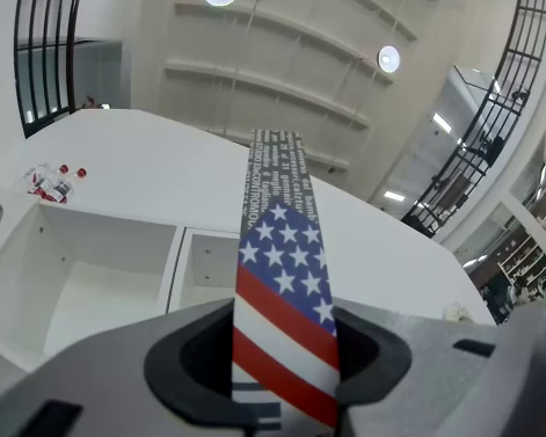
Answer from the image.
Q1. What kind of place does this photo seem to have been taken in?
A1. It looks like a large indoor space with a high ceiling and black railings on an upper level.

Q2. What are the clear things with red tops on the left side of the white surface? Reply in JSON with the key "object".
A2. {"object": "small clear bottles with red caps"}

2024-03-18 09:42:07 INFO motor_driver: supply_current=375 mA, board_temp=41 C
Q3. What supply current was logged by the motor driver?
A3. The logged supply current was 375 mA.

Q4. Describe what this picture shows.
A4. A gripper holds a long item printed with stars, stripes and lettering in front of a white surface with open compartments, inside a tall room with round ceiling lights.

Q5. Straight-line distance, the point seen at (281, 269) to the spot at pixel (408, 158)? Roughly is fine.
A5. About 6.3 m.

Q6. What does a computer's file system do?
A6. It organizes how files are stored, named and found on a storage device.

Q7. Which is the more faraway one, the spot at pixel (270, 377) or the point seen at (281, 269)?
A7. The point seen at (281, 269).

